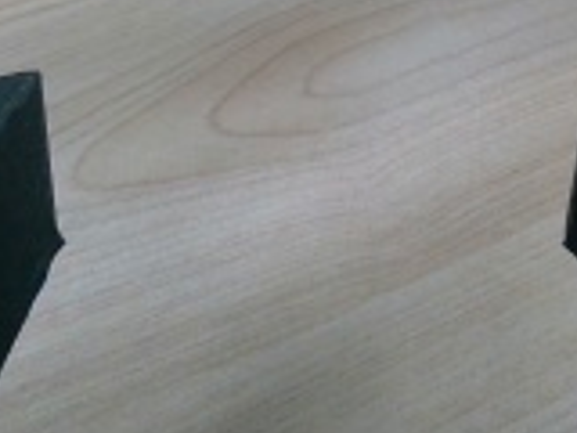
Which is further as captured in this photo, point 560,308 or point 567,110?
point 567,110

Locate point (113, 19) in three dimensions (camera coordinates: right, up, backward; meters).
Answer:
(-0.040, 0.044, -0.173)

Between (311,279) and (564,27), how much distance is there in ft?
0.288

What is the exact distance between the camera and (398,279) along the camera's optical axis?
5.79 inches

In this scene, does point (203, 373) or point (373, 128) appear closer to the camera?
point (203, 373)

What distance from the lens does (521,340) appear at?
0.143 metres

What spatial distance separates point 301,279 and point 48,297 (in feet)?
0.150

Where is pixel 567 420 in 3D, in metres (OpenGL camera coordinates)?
(0.047, -0.034, -0.136)

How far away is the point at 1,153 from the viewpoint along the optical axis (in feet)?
0.279

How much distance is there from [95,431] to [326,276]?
48 millimetres

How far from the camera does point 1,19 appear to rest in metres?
0.171

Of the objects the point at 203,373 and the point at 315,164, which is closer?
the point at 203,373

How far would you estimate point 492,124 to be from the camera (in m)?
0.165

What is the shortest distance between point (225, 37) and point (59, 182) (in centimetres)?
4.9

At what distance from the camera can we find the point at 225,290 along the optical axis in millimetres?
144

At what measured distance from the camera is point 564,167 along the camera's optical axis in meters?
0.161

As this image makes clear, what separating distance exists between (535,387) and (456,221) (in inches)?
1.32

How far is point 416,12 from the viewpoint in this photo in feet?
0.587

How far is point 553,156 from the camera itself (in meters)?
0.162

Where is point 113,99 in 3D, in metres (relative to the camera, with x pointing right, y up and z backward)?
(-0.037, 0.025, -0.163)

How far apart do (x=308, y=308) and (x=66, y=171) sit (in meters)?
0.055
